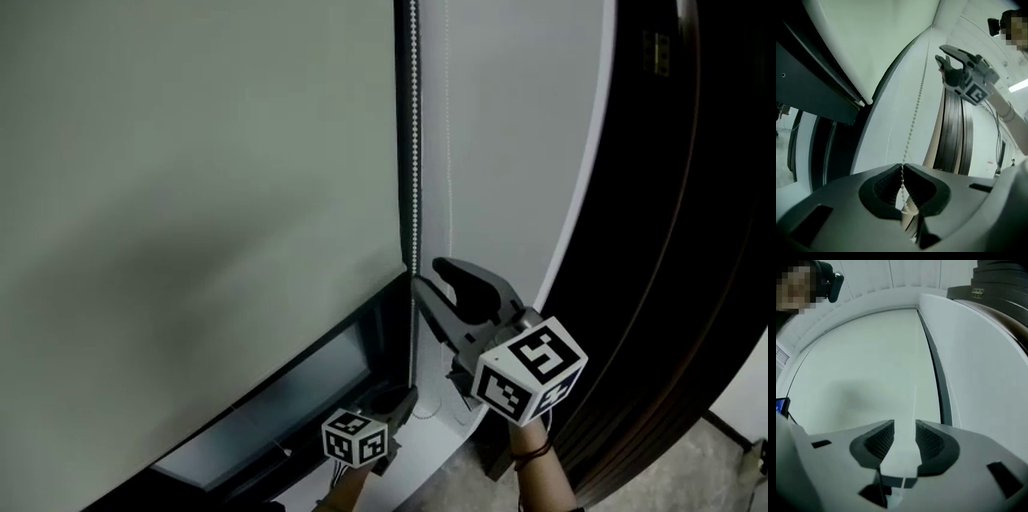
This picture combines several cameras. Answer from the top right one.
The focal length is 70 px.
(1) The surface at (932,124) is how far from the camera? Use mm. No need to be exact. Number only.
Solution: 294
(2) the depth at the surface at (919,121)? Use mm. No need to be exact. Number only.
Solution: 287
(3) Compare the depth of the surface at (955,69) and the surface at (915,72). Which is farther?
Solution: surface at (915,72)
